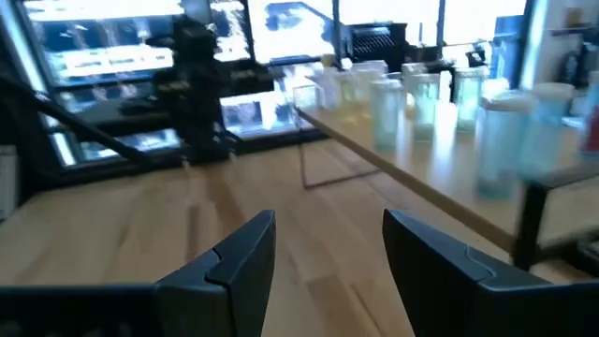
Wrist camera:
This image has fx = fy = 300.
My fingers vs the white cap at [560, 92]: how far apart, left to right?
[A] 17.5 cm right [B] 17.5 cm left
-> A
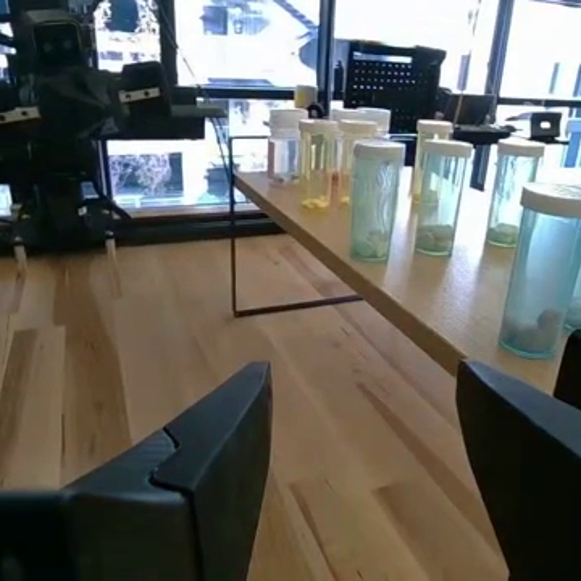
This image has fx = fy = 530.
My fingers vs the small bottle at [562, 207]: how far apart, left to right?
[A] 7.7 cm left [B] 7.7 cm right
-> B
